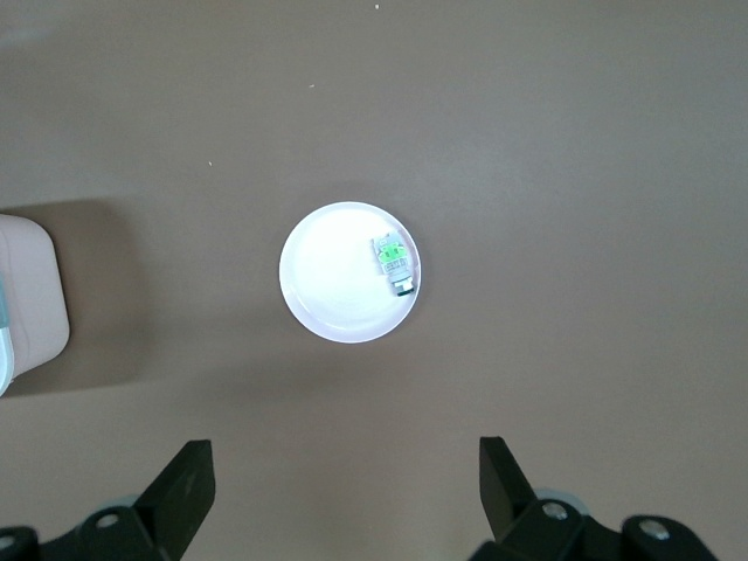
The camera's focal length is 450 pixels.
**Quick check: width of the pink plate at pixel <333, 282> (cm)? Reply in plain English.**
Measured across, the pink plate at pixel <333, 282> comes to 18.3 centimeters.

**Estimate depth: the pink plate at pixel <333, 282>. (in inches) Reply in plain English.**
The range from the camera to the pink plate at pixel <333, 282> is 23.7 inches.

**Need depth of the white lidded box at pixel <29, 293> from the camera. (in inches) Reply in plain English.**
The range from the camera to the white lidded box at pixel <29, 293> is 21.0 inches.

